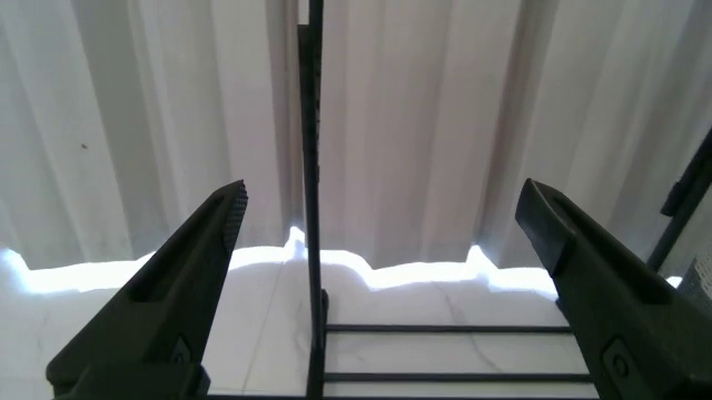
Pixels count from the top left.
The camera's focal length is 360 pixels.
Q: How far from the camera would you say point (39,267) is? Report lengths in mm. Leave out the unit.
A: 1031
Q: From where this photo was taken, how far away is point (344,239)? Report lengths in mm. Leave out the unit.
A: 1111
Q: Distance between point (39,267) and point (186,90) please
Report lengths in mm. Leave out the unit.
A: 686
